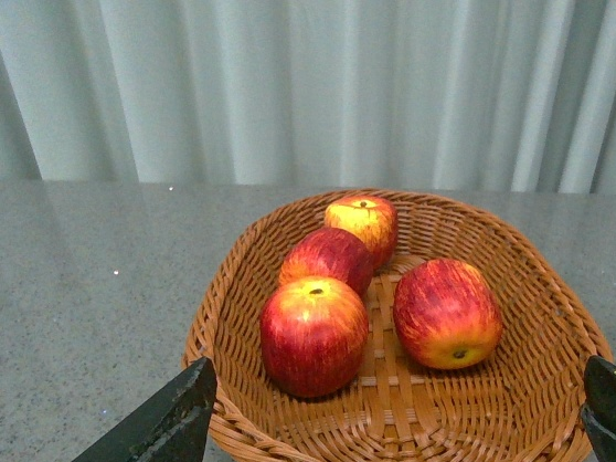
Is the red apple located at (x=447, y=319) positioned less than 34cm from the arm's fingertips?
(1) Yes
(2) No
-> 1
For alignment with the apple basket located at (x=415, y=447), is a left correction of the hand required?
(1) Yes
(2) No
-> 2
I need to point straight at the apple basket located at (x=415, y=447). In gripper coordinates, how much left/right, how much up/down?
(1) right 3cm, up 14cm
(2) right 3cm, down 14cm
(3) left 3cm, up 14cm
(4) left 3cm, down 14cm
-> 2
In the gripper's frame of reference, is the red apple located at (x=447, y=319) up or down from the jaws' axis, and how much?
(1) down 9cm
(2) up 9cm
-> 1
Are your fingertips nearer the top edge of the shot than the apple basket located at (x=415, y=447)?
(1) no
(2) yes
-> 2
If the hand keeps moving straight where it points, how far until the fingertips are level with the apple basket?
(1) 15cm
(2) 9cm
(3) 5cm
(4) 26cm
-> 2
